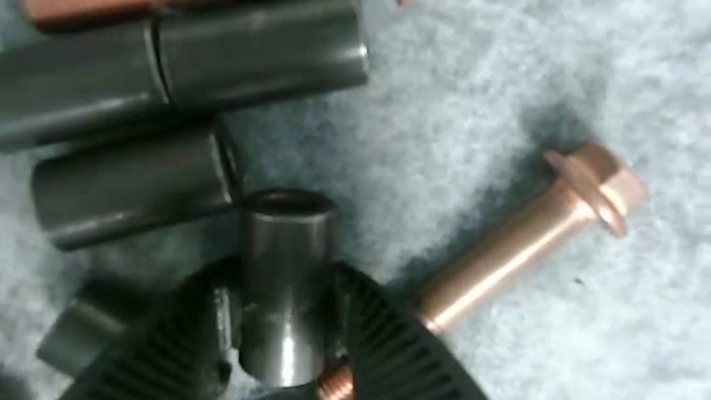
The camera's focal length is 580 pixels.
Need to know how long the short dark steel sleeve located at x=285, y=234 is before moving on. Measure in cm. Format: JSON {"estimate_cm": 3.5}
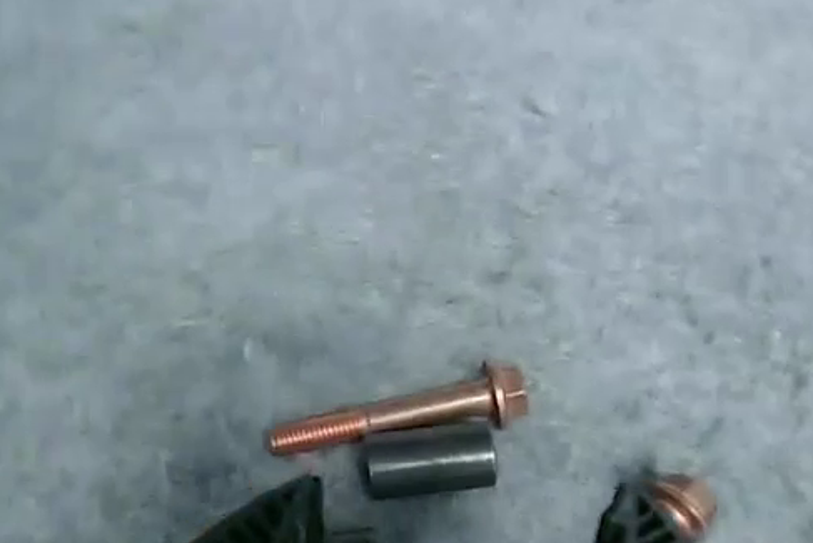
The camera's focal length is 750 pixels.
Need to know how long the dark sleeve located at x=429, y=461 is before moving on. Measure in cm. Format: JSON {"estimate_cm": 3.5}
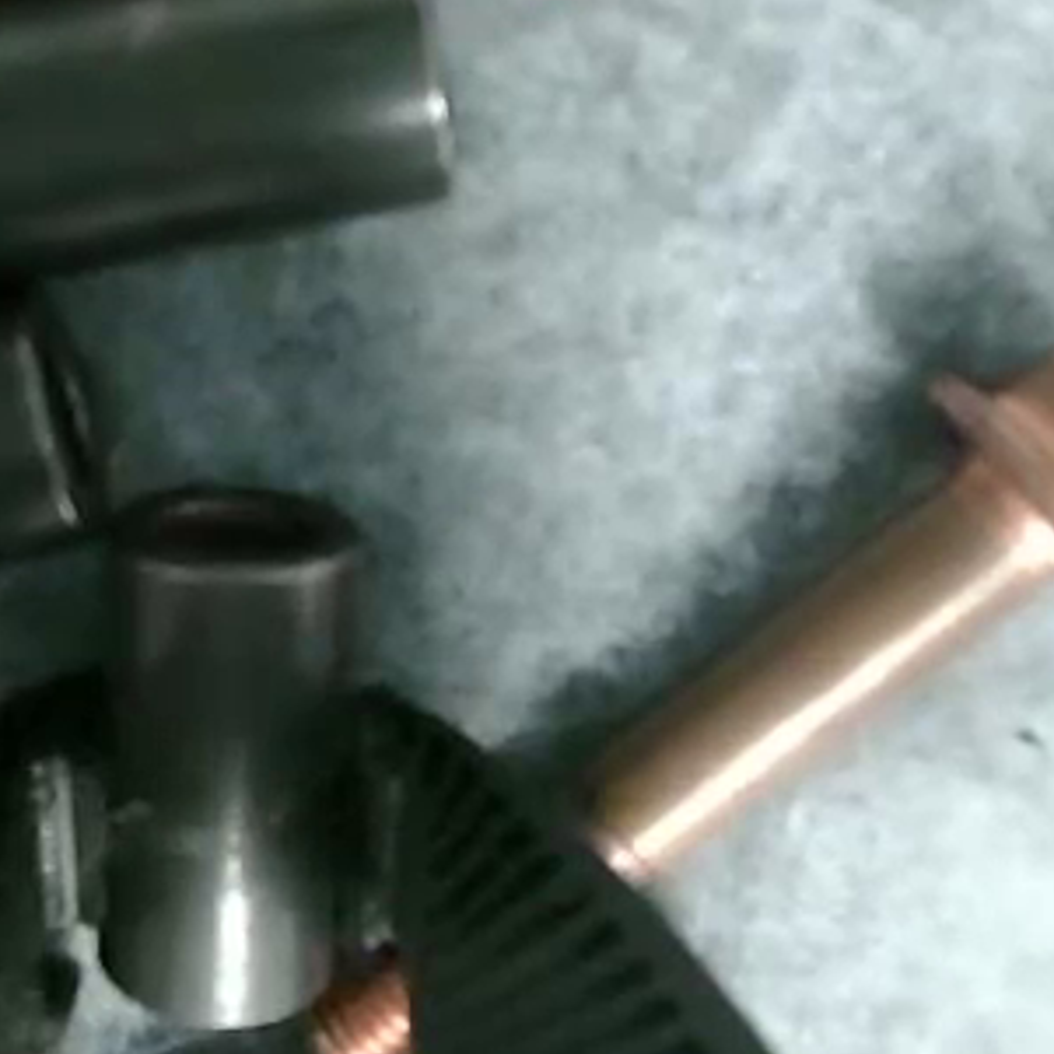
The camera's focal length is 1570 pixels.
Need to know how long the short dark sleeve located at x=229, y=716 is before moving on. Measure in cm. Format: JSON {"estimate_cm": 3.6}
